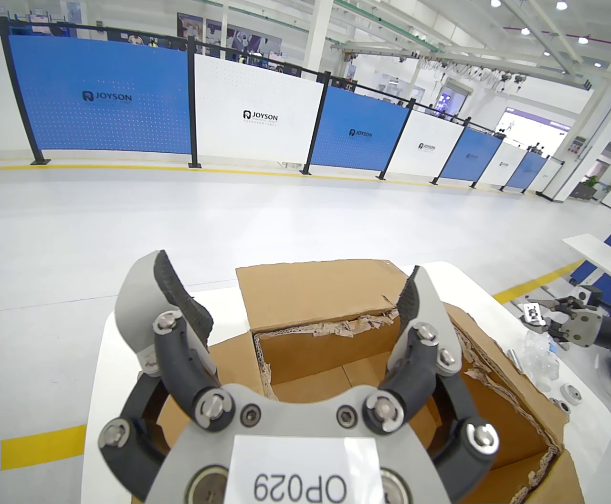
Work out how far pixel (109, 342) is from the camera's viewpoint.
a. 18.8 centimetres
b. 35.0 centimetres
b.
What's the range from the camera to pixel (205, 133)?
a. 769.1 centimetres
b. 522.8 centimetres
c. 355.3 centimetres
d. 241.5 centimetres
d.
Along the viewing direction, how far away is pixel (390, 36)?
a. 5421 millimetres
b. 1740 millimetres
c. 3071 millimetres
a.
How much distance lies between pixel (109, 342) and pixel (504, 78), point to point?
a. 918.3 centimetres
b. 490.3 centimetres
a.
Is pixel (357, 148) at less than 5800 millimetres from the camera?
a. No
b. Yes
b.
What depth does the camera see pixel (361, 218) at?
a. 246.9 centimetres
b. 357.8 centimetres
a.
